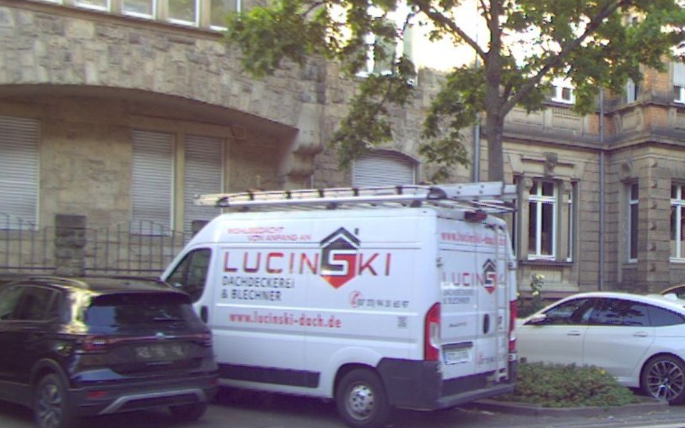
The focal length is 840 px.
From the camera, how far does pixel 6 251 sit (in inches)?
626

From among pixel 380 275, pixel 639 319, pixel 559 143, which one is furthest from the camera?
pixel 559 143

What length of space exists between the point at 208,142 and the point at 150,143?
3.68 feet

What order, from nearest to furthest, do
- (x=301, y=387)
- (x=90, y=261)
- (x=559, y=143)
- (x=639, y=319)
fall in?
(x=301, y=387)
(x=639, y=319)
(x=90, y=261)
(x=559, y=143)

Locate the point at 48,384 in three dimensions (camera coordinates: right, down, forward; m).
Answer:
(-2.87, 1.64, 8.71)

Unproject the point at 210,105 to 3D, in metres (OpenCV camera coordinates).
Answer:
(-2.45, -1.95, 16.78)

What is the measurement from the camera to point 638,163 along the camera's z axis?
791 inches

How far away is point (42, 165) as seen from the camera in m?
16.2

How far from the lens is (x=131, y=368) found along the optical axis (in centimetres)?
881

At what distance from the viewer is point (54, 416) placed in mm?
8709

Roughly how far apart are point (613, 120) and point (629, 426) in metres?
13.5

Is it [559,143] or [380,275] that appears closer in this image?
[380,275]

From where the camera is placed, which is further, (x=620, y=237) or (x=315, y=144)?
(x=620, y=237)

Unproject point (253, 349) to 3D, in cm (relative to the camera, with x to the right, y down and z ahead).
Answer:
(-105, 157, 1025)

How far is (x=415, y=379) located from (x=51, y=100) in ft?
33.7

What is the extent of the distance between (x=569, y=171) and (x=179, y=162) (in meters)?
9.59

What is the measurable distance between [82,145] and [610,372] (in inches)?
412

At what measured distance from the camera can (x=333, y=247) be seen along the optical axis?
9630 millimetres

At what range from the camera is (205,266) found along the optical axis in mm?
10766

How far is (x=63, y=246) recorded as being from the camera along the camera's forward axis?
47.0 feet

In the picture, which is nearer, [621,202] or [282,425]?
[282,425]

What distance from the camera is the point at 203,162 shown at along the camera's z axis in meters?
17.6

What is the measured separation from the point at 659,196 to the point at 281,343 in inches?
525
